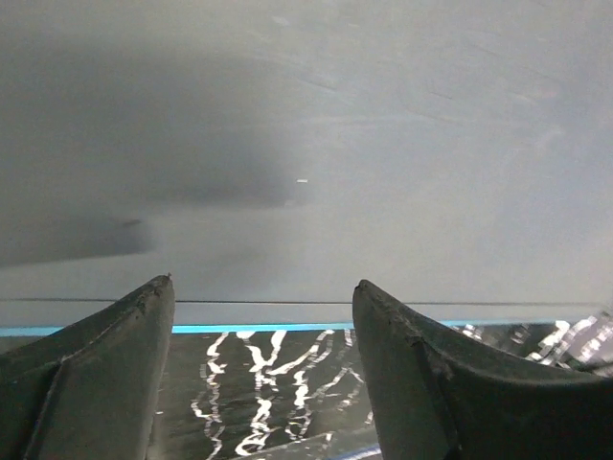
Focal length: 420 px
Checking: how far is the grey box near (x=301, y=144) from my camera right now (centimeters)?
roughly 15.5 cm
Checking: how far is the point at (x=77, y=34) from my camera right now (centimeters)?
roughly 10.7 cm
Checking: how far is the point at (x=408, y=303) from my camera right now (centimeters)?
roughly 24.9 cm
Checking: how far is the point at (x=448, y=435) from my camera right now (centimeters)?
roughly 7.2 cm
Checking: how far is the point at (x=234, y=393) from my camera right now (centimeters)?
roughly 31.5 cm
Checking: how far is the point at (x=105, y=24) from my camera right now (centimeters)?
roughly 10.8 cm
